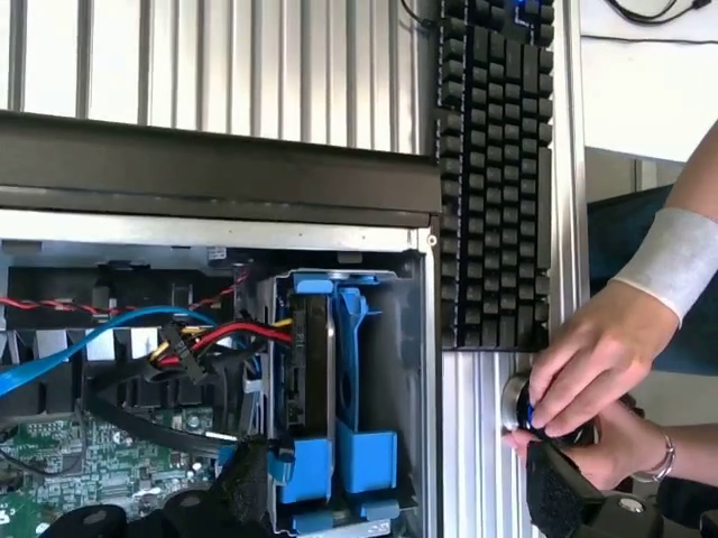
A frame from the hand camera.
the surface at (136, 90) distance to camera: 326 mm.
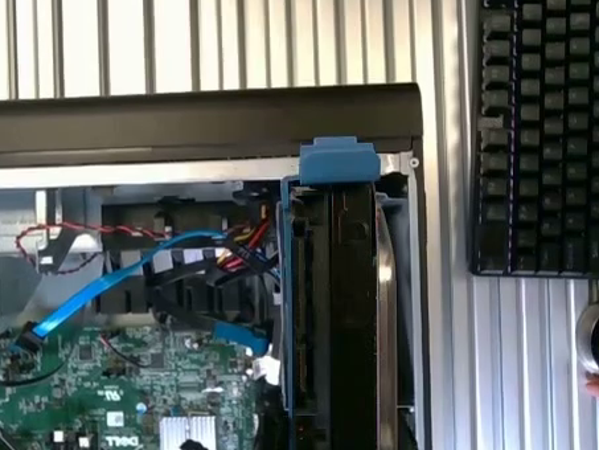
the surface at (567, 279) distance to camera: 432 mm.
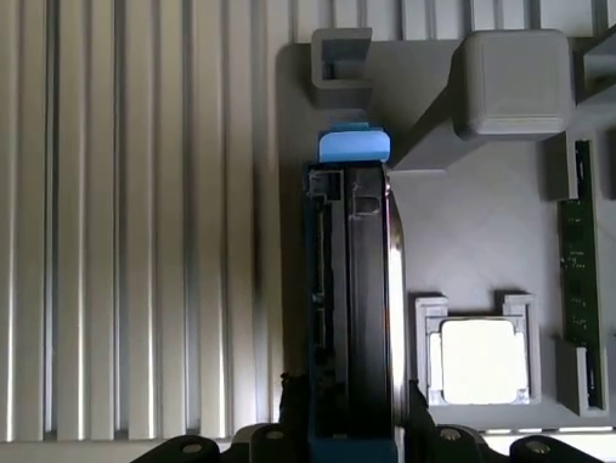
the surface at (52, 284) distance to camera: 274 mm.
